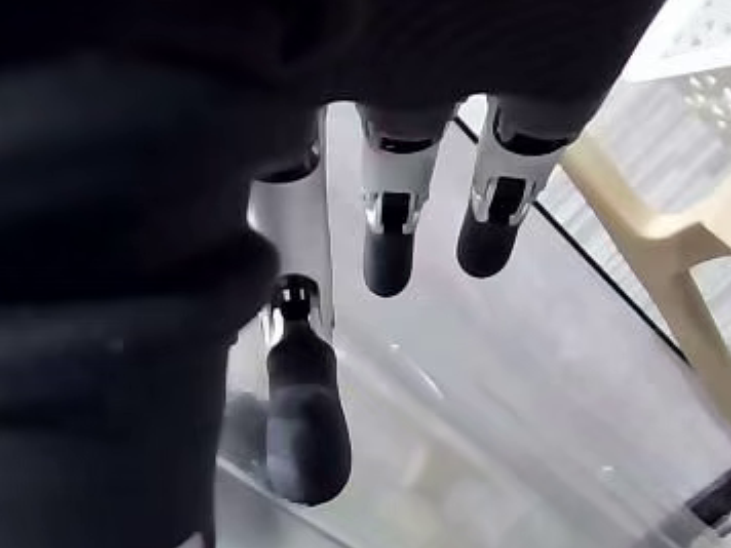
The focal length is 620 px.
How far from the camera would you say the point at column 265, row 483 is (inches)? 4.2 in.
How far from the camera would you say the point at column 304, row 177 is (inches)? 5.4 in.
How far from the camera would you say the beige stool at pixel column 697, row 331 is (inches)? 20.7 in.
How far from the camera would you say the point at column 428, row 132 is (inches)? 5.5 in.
